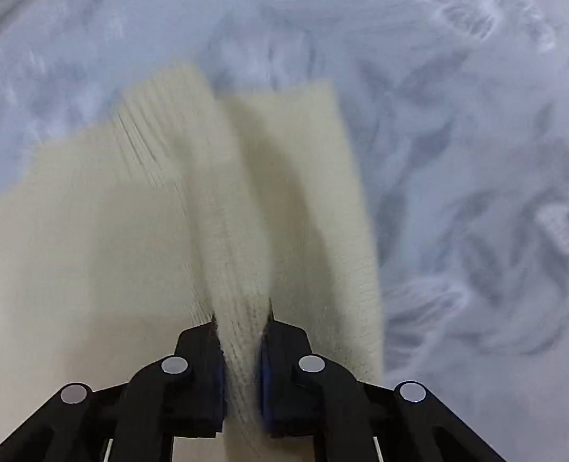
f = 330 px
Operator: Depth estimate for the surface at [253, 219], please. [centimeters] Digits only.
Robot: 13.8
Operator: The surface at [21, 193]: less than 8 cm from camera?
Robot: no
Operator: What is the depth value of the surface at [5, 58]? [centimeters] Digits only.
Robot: 38.4
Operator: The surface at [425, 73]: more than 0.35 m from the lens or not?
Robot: no
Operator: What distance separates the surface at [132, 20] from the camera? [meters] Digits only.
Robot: 0.255
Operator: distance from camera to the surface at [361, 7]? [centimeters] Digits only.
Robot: 18.2
